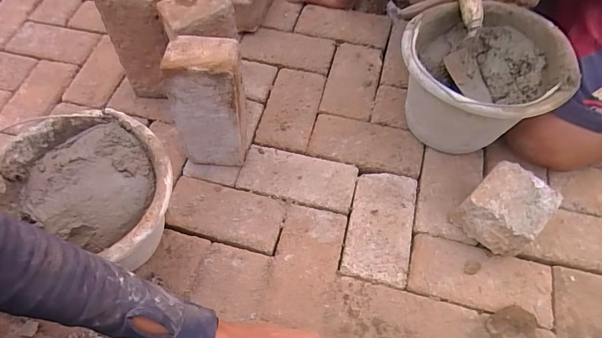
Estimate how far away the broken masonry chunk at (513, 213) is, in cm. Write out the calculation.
Edge pixels: (537, 175), (477, 244)
Actual size: about 14.2 cm
Size in the image = sqrt((537 - 477)^2 + (244 - 175)^2) = 91 px
Focal length: about 380 px
Depth = focal length * actual size / size in the image = 380 * 14.2 / 91 = 59.3 cm
